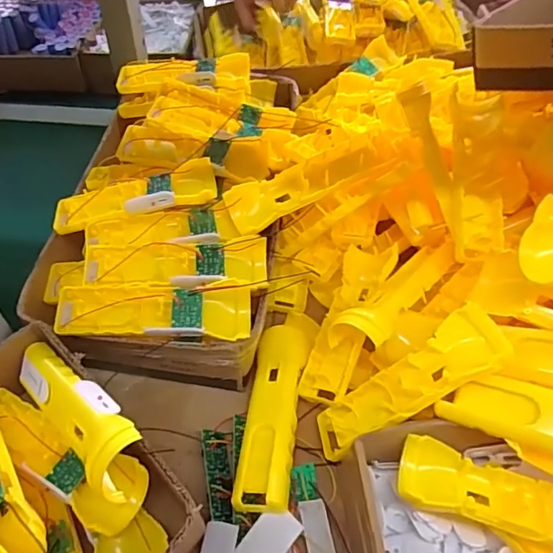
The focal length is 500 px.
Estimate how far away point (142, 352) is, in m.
0.475
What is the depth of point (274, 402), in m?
0.416
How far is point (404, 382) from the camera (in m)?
0.378
